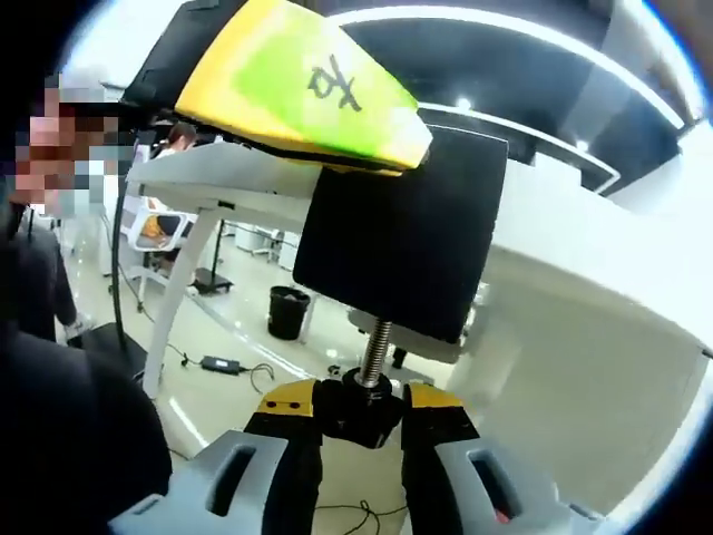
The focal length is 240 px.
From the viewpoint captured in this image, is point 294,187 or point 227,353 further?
point 227,353

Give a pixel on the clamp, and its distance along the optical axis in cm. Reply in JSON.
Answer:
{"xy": [393, 247], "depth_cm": 5.7}

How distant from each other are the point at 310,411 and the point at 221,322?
1.518 metres

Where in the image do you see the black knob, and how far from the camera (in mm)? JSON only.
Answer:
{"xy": [359, 404], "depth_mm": 80}

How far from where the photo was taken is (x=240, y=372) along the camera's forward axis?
2.952 feet

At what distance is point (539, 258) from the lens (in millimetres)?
46

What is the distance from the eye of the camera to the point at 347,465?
593 mm

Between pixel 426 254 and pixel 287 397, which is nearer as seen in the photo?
pixel 426 254

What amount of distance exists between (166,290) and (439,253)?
0.724 metres

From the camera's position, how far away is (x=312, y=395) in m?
0.086

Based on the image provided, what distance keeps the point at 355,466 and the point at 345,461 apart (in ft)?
0.128

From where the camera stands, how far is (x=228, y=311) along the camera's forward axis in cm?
144.4

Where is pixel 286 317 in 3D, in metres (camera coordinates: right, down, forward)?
(-0.491, 0.306, 1.368)

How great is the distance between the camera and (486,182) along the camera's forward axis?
0.159 feet

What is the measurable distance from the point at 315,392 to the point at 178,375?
103.7cm

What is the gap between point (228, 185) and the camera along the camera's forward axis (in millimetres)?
88

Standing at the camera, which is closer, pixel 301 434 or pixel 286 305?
pixel 301 434

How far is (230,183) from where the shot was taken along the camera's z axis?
88 millimetres

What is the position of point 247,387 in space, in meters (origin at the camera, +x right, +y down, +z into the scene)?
(-0.517, 0.522, 0.831)
